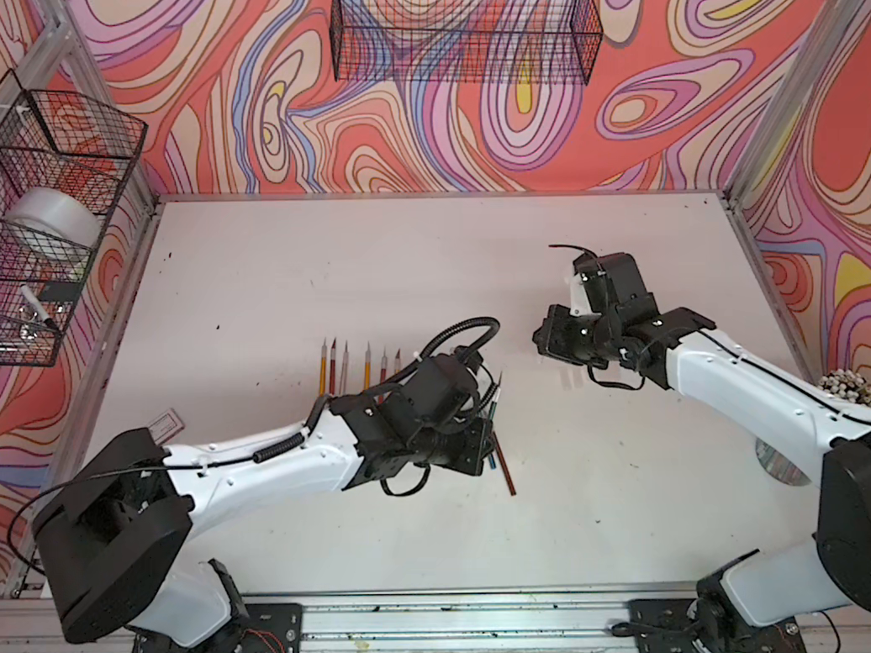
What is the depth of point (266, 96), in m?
1.099
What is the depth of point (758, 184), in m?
1.211
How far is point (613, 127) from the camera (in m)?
1.158
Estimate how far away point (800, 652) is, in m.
0.735
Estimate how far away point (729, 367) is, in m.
0.564
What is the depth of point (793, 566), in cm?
54.8
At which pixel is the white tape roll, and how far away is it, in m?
(45, 218), 0.754 m
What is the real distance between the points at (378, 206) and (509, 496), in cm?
62.1
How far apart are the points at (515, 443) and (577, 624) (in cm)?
23.7
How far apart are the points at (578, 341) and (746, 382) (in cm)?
24.2
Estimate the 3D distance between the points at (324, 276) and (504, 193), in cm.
41.7
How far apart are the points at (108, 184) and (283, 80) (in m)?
0.385
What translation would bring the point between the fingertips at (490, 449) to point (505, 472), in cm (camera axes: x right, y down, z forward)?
3.0, 5.4, 6.5
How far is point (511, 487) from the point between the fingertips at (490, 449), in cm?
9.5
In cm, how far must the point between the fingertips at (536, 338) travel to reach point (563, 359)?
10.0
